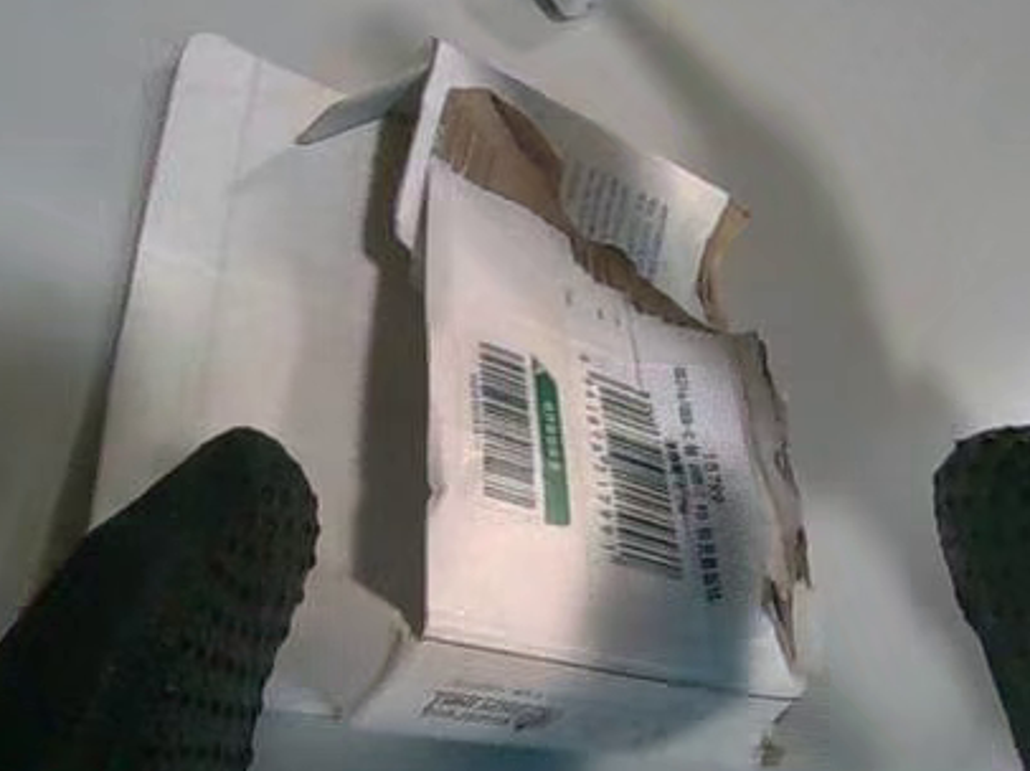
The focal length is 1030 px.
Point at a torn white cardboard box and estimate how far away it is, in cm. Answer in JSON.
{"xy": [597, 587], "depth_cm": 12.4}
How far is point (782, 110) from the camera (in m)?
0.248
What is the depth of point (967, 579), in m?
0.092
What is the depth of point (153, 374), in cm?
12.7
